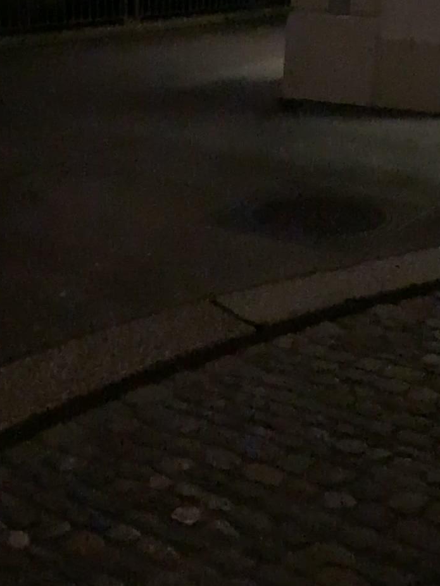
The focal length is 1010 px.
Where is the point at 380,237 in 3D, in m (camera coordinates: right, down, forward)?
(0.70, -0.24, 4.40)

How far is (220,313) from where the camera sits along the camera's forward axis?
3.60m

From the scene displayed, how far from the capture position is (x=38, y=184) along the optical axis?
191 inches

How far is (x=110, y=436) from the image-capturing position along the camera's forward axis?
111 inches

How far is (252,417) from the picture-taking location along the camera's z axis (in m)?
2.91

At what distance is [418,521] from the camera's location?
7.77 feet

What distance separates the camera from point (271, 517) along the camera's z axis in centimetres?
241

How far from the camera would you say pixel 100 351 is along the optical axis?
3.28 metres

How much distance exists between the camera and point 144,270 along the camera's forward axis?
12.9 feet

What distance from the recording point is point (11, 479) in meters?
2.59
